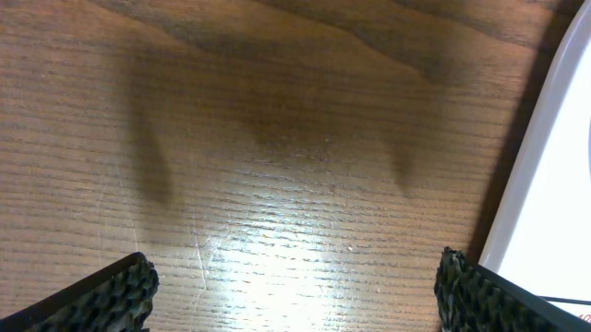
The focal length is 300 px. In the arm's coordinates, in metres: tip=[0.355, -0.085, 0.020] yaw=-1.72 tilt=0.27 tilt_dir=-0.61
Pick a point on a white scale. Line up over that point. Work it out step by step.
White scale: at (536, 253)
Where the gripper would land: (286, 230)
Gap right in the image ≈ 0.094 m
Gap up in the image ≈ -0.002 m
Image right, in the arm's axes = (cos(yaw), sin(yaw)) = (cos(-1.72), sin(-1.72)) = (-0.149, -0.989)
Image up, in the arm's axes = (-sin(yaw), cos(yaw)) = (0.989, -0.149)
Move = gap right × image right + gap up × image up = 0.094 × (-0.149, -0.989) + (-0.002) × (0.989, -0.149) = (-0.016, -0.093) m
New position = tip + move = (0.355, -0.085) + (-0.016, -0.093) = (0.339, -0.178) m
Length of the move = √((-0.016)² + (-0.093)²) = 0.094 m
Already lined up (within 0.02 m)? 0.094 ≥ 0.02, so no
